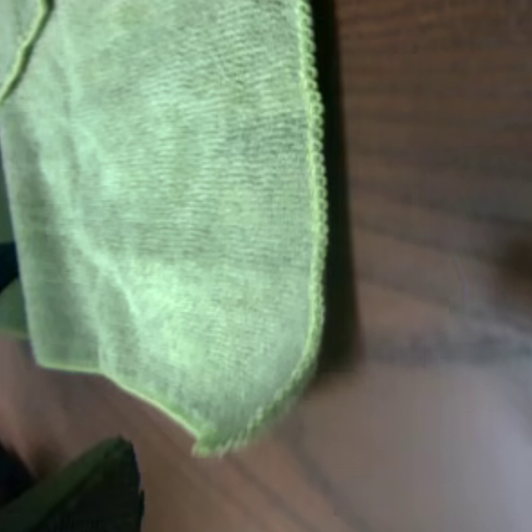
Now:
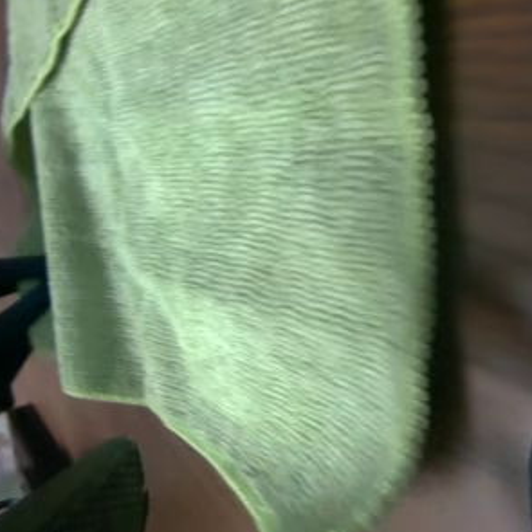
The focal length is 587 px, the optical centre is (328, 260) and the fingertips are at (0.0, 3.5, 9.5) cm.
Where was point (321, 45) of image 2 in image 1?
[247, 47]
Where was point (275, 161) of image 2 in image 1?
[213, 139]
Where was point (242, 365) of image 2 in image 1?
[187, 315]
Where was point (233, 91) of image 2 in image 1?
[180, 84]
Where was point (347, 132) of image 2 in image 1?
[267, 111]
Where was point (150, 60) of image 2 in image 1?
[108, 64]
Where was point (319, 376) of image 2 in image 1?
[249, 309]
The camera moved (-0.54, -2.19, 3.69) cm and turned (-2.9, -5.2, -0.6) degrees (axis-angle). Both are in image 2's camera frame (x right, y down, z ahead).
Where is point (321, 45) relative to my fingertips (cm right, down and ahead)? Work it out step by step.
Match in image 1: (247, 47)
Lens distortion: small
Without the rotation = (247, 47) rotated by (2.9, 5.2, 0.6) degrees = (302, 14)
Disparity in y = 14 − 45 = -31 px
Pixels from centre = 14 − 260 = -246 px
Depth = (focal length × move down − pixels from centre × move ahead) ÷ disparity = (587 × (-2.19) − (-246) × 3.69) ÷ (-31) = (-1285.53 − (-907.74)) ÷ (-31) = -377.79 ÷ (-31) = 12.2 cm
Right of the camera = (x − centre x) × depth ÷ focal length = (321 − 328) × 12.2 ÷ 587 = -0.1 cm
Down from the camera = (y − centre y) × depth ÷ focal length = (45 − 260) × 12.2 ÷ 587 = -4.5 cm
From the fingertips = (right, down, depth) − fingertips = (-0.1, -4.5, 12.2) − (0.0, 3.5, 9.5) = (-0.1, -8.0, 2.7) cm
Would the fingertips close on that exact spot? no
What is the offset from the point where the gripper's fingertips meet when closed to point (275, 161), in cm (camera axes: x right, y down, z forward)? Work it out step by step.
Match in image 1: (213, 139)
Lens distortion: small
Without the rotation = (213, 139) rotated by (2.9, 5.2, 0.6) degrees = (268, 109)
Disparity in y = 109 − 161 = -52 px
Pixels from centre = 109 − 260 = -151 px
Depth = (focal length × move down − pixels from centre × move ahead) ÷ disparity = (587 × (-2.19) − (-151) × 3.69) ÷ (-52) = (-1285.53 − (-557.19)) ÷ (-52) = -728.34 ÷ (-52) = 14.0 cm
Right of the camera = (x − centre x) × depth ÷ focal length = (275 − 328) × 14.0 ÷ 587 = -1.3 cm
Down from the camera = (y − centre y) × depth ÷ focal length = (161 − 260) × 14.0 ÷ 587 = -2.4 cm
From the fingertips = (right, down, depth) − fingertips = (-1.3, -2.4, 14.0) − (0.0, 3.5, 9.5) = (-1.3, -5.9, 4.5) cm
Would the fingertips close on that exact spot? no
